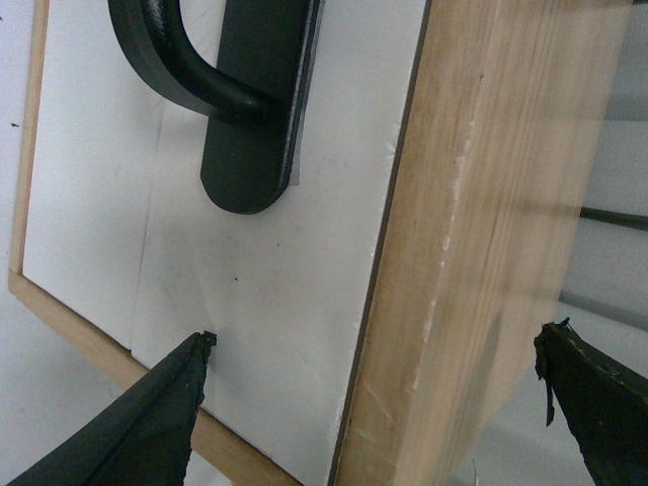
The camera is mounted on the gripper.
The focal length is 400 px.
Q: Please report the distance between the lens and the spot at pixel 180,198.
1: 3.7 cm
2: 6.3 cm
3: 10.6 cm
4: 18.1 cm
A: 3
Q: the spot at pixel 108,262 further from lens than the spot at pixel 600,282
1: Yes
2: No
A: 2
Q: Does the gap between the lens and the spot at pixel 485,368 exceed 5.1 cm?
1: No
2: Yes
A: 2
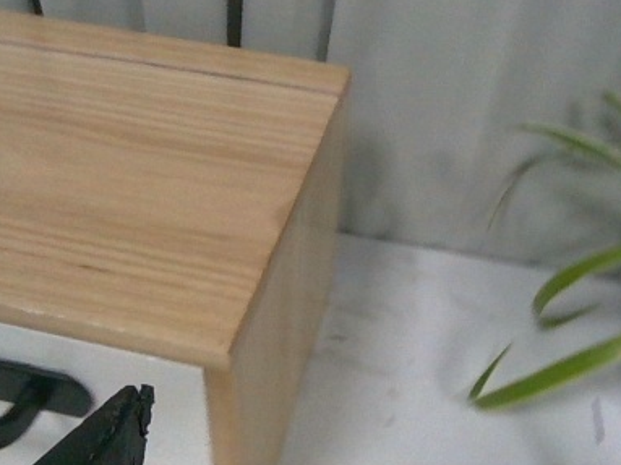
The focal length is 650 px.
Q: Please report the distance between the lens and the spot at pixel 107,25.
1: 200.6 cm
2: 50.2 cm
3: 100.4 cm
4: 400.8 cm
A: 2
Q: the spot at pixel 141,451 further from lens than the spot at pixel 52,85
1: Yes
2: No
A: 2
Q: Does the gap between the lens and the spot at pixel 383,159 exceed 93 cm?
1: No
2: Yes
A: 1
